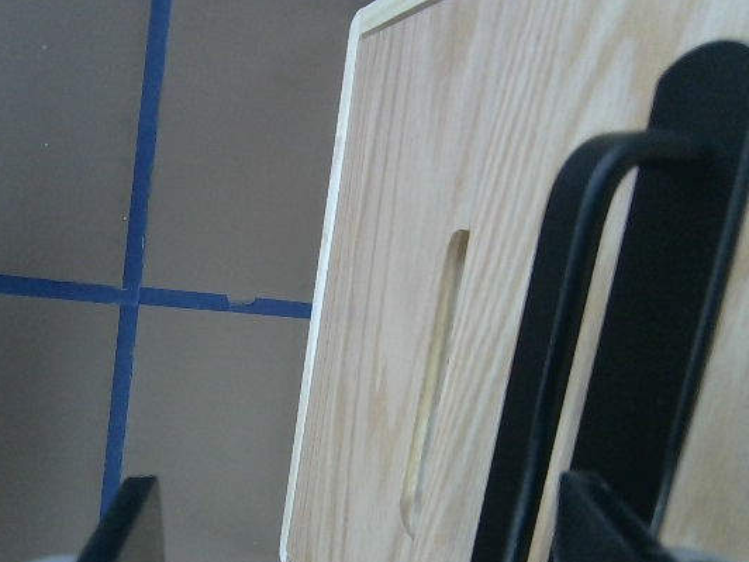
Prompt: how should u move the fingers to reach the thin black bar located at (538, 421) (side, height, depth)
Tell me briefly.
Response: Shift 39 mm right, 22 mm up and 10 mm back.

